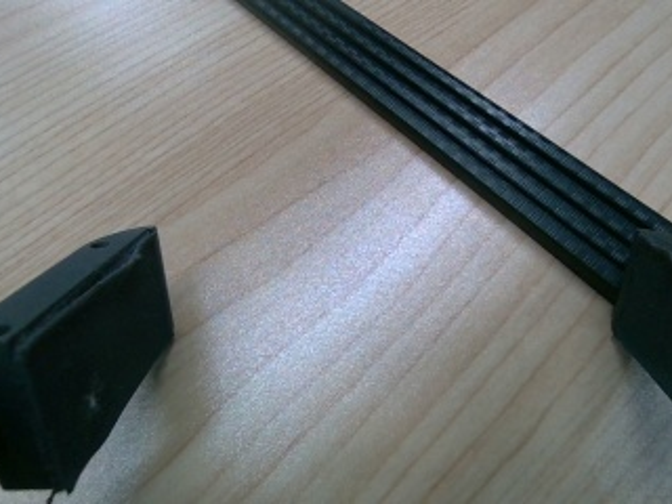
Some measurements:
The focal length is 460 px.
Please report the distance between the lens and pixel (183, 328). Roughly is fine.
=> around 10 cm
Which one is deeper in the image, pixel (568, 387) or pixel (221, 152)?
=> pixel (221, 152)
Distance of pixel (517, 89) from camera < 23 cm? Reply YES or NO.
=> YES
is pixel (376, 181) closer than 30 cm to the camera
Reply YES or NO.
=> YES
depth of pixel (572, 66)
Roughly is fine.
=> around 12 cm
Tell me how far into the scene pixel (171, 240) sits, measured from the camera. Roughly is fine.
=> around 10 cm
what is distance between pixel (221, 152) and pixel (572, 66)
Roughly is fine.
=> around 10 cm
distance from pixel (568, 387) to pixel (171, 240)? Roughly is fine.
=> around 9 cm
